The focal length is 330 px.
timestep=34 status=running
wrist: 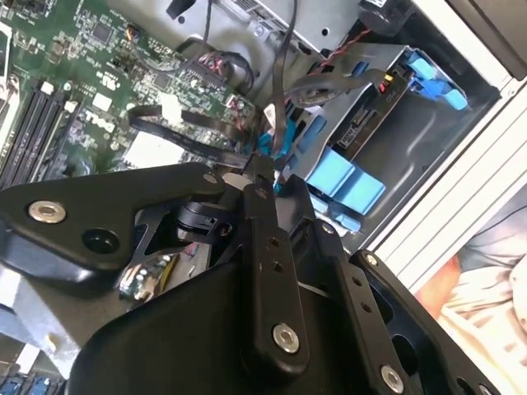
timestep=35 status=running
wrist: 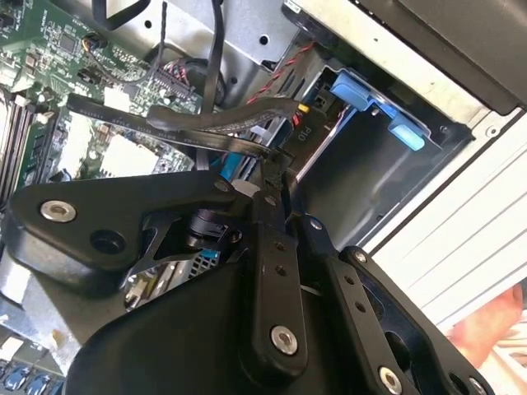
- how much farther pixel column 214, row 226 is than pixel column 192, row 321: 0.039 m
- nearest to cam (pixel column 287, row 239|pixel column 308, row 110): pixel column 287, row 239
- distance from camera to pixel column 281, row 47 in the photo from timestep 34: 0.224 m
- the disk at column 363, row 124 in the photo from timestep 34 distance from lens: 0.206 m
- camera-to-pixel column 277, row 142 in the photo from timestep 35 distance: 0.162 m
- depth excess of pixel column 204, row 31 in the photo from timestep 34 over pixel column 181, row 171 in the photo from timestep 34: 0.188 m
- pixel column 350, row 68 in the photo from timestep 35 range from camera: 0.141 m
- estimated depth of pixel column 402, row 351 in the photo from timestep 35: 0.093 m
